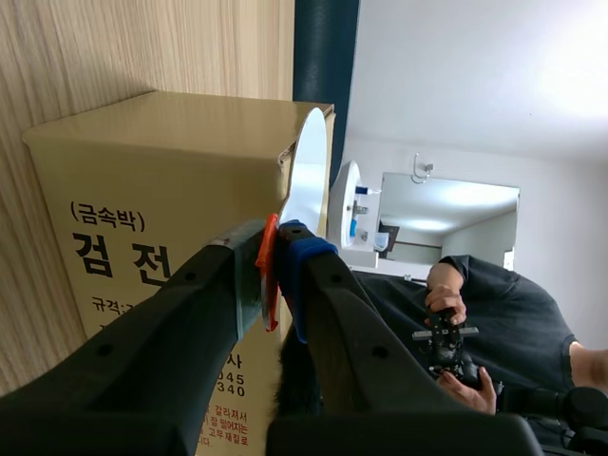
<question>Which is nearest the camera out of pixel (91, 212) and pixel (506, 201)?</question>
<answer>pixel (91, 212)</answer>
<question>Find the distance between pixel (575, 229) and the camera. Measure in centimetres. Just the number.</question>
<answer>259.6</answer>
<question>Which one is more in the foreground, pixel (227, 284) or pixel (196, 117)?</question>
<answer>pixel (227, 284)</answer>
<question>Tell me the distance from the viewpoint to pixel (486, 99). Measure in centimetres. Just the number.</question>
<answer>208.6</answer>
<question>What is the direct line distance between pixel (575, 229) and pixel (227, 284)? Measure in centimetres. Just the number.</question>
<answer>314.3</answer>
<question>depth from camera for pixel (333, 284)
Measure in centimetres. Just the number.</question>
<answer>8.0</answer>
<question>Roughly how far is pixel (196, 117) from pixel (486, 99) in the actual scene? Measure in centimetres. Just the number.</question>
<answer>229.2</answer>
